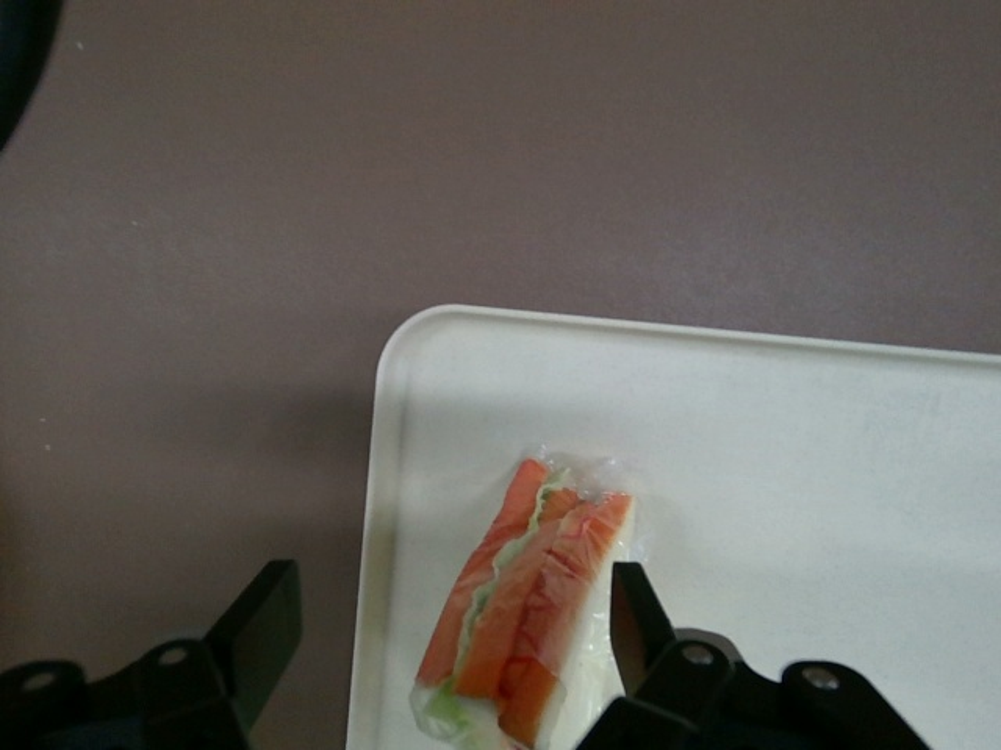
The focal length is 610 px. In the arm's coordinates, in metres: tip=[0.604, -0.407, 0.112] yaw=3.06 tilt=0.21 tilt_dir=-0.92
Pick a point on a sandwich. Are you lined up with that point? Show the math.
Sandwich: at (529, 610)
Going straight down, the gripper lands at: (503, 508)
Error right in the image ≈ 0.015 m
Error up in the image ≈ -0.021 m
Image right, in the arm's axes = (cos(yaw), sin(yaw)) = (cos(3.06), sin(3.06)) = (-0.997, 0.082)
Image up, in the arm's axes = (-sin(yaw), cos(yaw)) = (-0.082, -0.997)
Move = error right * image right + error up * image up = 0.015 * (-0.997, 0.082) + (-0.021) * (-0.082, -0.997) = (-0.013, 0.022) m
Target = tip + move = (0.604, -0.407) + (-0.013, 0.022) = (0.591, -0.385) m
Length of the move = sqrt((-0.013)^2 + 0.022^2) = 0.026 m
Lined up (within 0.02 m)? 0.026 >= 0.02, so no
